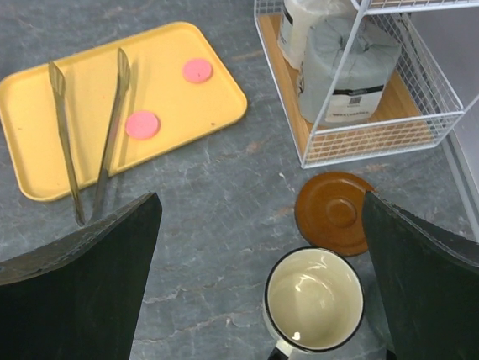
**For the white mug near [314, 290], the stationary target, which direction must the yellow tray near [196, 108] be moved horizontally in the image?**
right

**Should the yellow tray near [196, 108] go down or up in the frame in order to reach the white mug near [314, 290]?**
down

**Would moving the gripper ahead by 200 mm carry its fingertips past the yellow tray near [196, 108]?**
no

